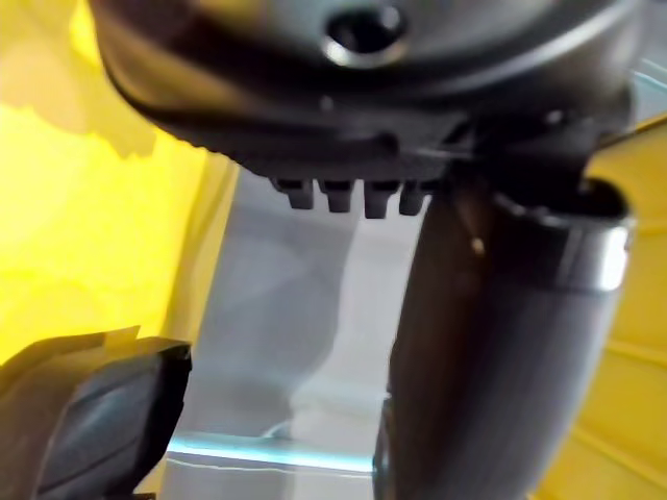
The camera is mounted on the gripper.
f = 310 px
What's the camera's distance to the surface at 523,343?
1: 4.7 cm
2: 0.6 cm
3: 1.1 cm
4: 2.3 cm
1: 4.7 cm
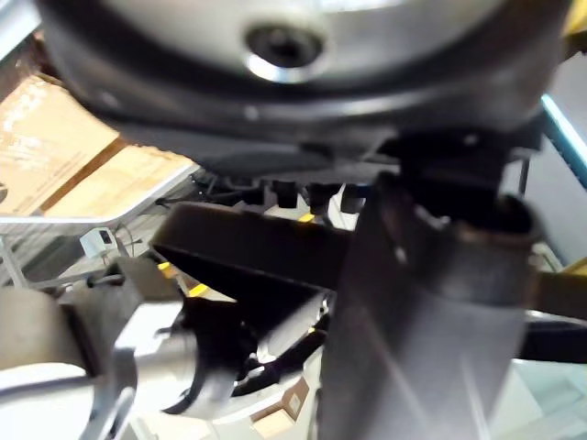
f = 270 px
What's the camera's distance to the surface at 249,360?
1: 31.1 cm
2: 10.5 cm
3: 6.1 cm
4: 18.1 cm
4: 18.1 cm
